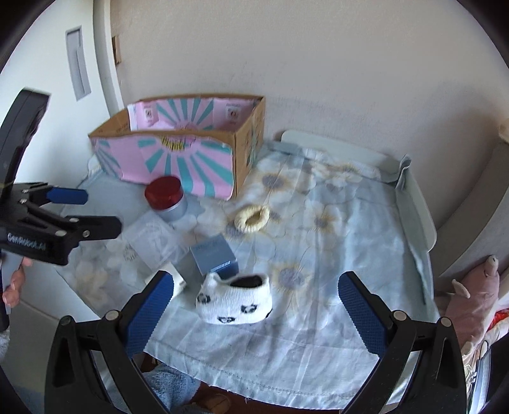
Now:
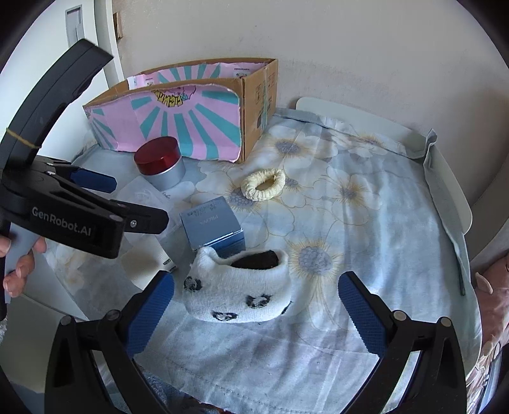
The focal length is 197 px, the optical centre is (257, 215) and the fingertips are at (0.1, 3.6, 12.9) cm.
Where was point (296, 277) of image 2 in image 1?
[276, 291]
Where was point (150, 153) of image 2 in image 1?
[159, 191]
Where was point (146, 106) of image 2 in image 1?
[151, 147]
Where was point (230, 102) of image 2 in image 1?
[224, 152]
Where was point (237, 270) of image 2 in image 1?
[234, 288]
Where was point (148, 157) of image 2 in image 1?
[158, 196]
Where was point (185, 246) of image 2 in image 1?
[193, 269]
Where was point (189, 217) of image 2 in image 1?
[198, 250]
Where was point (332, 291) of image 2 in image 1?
[304, 301]
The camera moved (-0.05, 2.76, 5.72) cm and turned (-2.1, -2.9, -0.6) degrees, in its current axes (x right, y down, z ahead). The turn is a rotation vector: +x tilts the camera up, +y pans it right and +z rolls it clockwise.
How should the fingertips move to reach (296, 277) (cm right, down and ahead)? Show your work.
Match in image 1: (276, 291)
Lens distortion: small
Without the rotation = (276, 291) rotated by (2.1, 2.9, 0.6) degrees = (285, 283)
Disparity in x = 285 − 296 = -11 px
Pixels from centre = 285 − 257 = 28 px
Depth = (focal length × move right − pixels from centre × move ahead) / disparity = (197 × (-0.05) − 28 × 5.72) / (-11) = (-9.85 − 160.16) / (-11) = -170.01 / (-11) = 15.5 cm
Right of the camera ≈ 3.2 cm
Down from the camera ≈ 5.1 cm
From the fingertips = (right, down, depth) − fingertips = (3.2, 5.1, 15.5) − (0.1, 3.6, 12.9) = (3.1, 1.5, 2.6) cm
Would the fingertips close on that exact spot? no
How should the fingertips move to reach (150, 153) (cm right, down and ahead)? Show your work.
Match in image 1: (159, 191)
Lens distortion: too large to triangulate
Depth ≈ 19.0 cm
Right of the camera ≈ -12.0 cm
Down from the camera ≈ -7.0 cm
From the fingertips = (right, down, depth) − fingertips = (-12.0, -7.0, 19.0) − (0.1, 3.6, 12.9) = (-12.1, -10.6, 6.1) cm
Would the fingertips close on that exact spot? no
